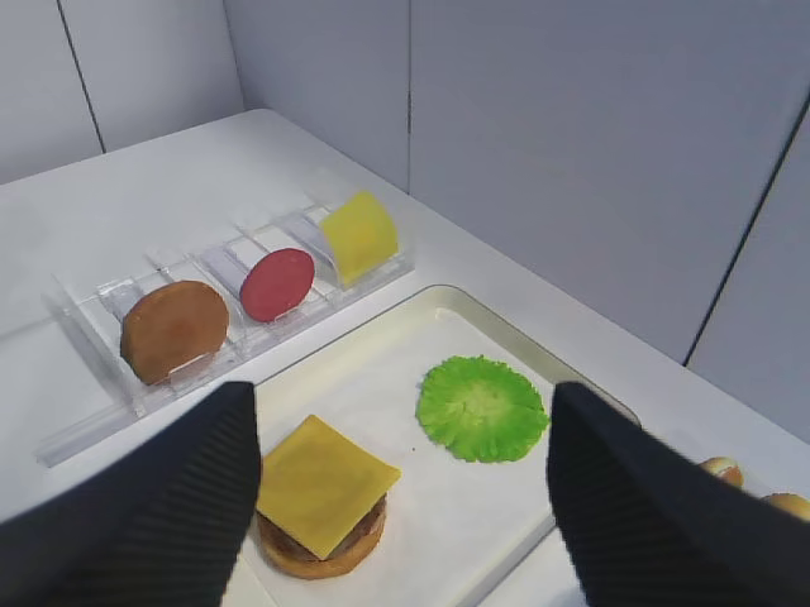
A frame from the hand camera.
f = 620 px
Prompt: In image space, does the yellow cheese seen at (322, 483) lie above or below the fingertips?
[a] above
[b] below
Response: b

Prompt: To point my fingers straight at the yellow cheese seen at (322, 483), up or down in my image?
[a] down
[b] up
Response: a

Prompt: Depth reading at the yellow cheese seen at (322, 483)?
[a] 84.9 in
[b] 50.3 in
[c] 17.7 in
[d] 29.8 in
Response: c

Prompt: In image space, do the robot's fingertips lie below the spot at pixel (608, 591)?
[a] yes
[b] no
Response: b

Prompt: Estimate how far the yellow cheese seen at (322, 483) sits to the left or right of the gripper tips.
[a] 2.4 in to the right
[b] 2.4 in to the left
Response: b

